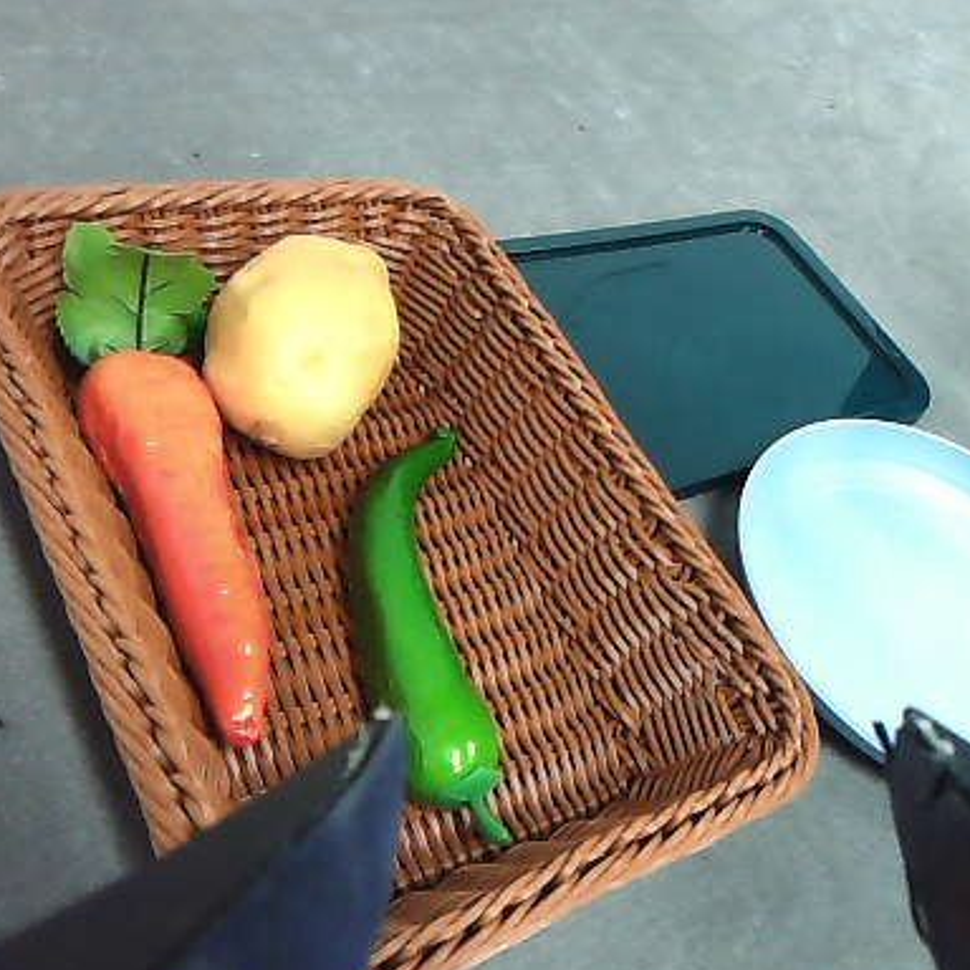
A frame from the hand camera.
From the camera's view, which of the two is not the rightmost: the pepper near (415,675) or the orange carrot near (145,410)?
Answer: The orange carrot.
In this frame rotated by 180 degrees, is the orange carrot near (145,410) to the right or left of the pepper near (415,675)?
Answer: Right.
